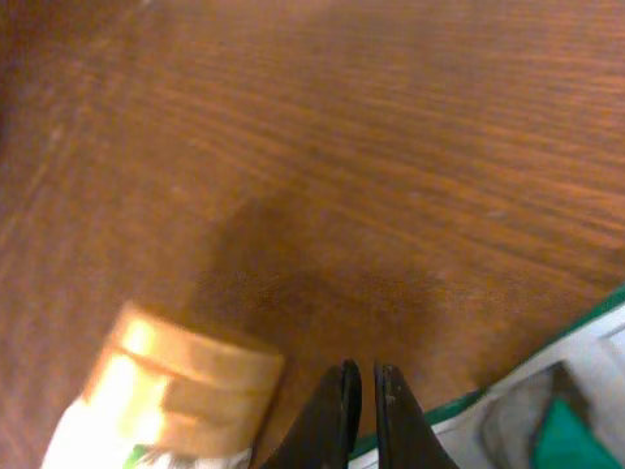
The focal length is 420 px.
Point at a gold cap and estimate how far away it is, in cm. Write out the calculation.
Location: (181, 384)
Edge pixels: (97, 363), (265, 409)
Size in the image = √((265 − 97)² + (409 − 363)²) = 174 px
Real size ≈ 4.5 cm
Distance = focal length × real size ÷ size in the image = 420 × 4.5 ÷ 174 = 10.9 cm
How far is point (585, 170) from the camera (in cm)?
11.8
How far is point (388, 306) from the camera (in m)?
0.13
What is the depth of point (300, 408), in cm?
13.1
